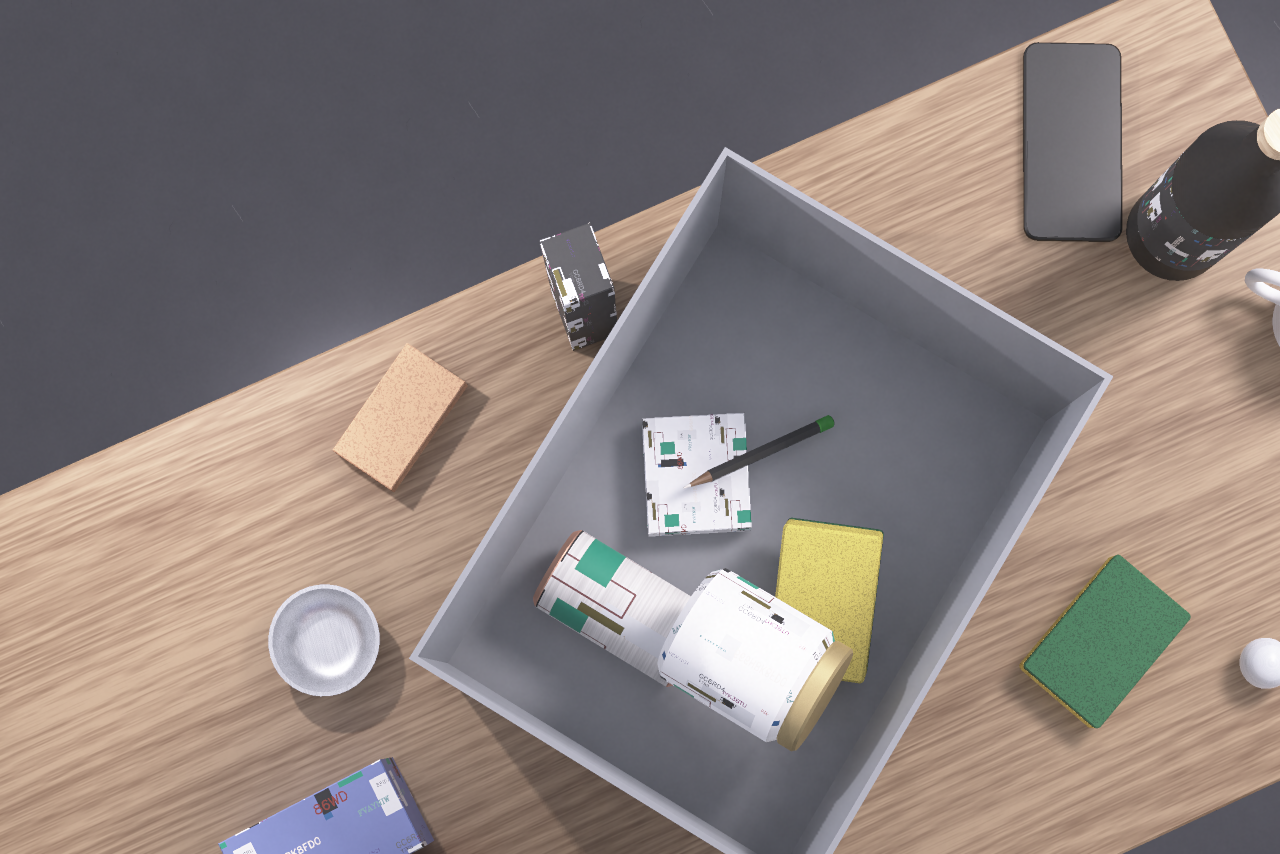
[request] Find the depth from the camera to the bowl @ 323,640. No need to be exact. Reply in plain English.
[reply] The bowl @ 323,640 appears at a camera distance of 1.7 m.
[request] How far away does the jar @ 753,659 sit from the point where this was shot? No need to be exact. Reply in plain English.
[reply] From the viewpoint of this photo, the jar @ 753,659 is 1.5 m away.
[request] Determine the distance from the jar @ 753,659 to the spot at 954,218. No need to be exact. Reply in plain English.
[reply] Straight-line distance, the jar @ 753,659 to the spot at 954,218: 0.4 m.
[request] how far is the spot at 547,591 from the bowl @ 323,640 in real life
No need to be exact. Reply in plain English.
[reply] A string stretched from the bowl @ 323,640 to the spot at 547,591 would measure 0.2 m.
